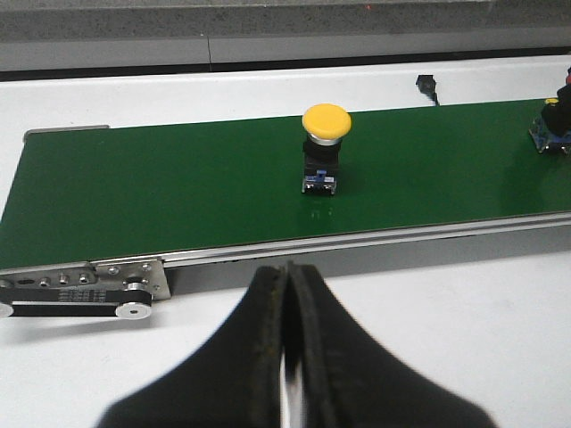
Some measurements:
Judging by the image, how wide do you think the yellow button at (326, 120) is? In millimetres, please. 36 mm
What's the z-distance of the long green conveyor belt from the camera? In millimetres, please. 375 mm
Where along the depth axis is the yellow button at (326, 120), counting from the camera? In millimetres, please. 331 mm
